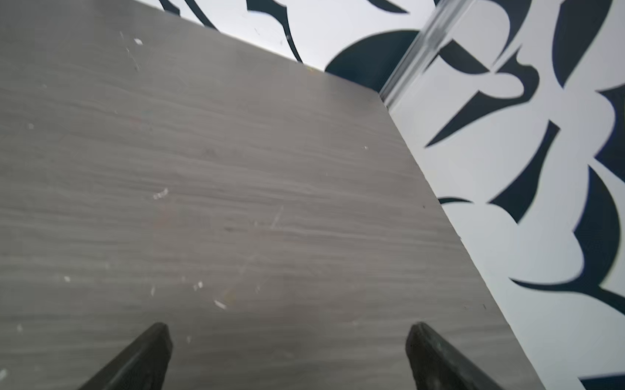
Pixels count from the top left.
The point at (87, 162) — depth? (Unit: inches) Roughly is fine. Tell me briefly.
About 7 in.
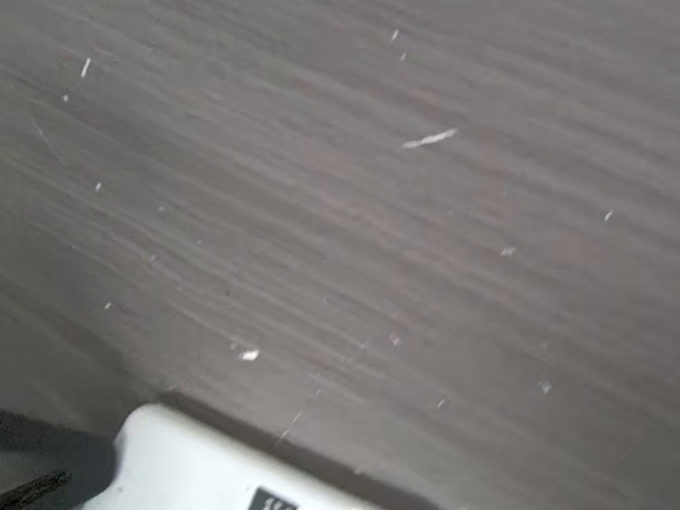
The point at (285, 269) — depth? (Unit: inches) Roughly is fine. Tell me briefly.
About 11 in.
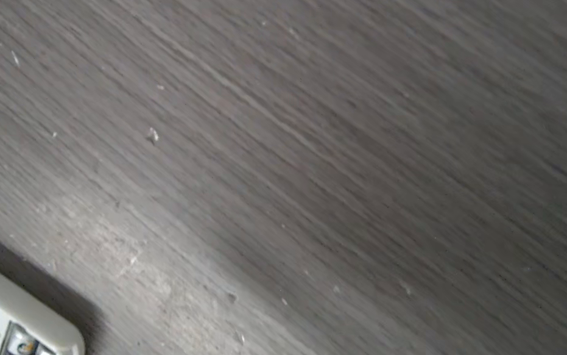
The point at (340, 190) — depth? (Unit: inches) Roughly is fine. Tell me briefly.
About 5 in.
